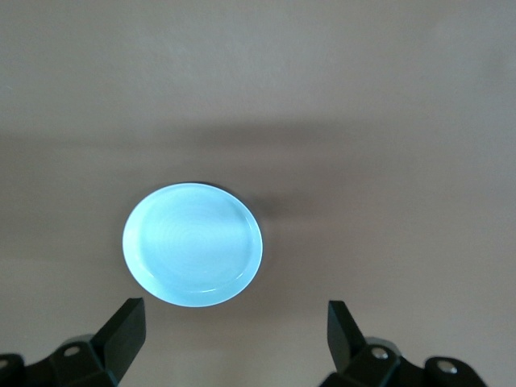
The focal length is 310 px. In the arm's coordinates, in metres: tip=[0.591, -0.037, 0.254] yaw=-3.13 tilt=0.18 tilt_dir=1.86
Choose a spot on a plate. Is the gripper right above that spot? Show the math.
Plate: at (192, 245)
Where the gripper would land: (239, 184)
Error right in the image ~ -0.069 m
Error up in the image ~ -0.085 m
Image right, in the arm's axes = (cos(yaw), sin(yaw)) = (cos(-3.13), sin(-3.13)) = (-1.000, -0.012)
Image up, in the arm's axes = (-sin(yaw), cos(yaw)) = (0.012, -1.000)
Move = error right * image right + error up * image up = -0.069 * (-1.000, -0.012) + (-0.085) * (0.012, -1.000) = (0.068, 0.086) m
Goal = tip + move = (0.591, -0.037) + (0.068, 0.086) = (0.659, 0.049) m
Length of the move = sqrt(0.068**2 + 0.086**2) = 0.110 m
Lined up (within 0.02 m)? 0.110 >= 0.02, so no
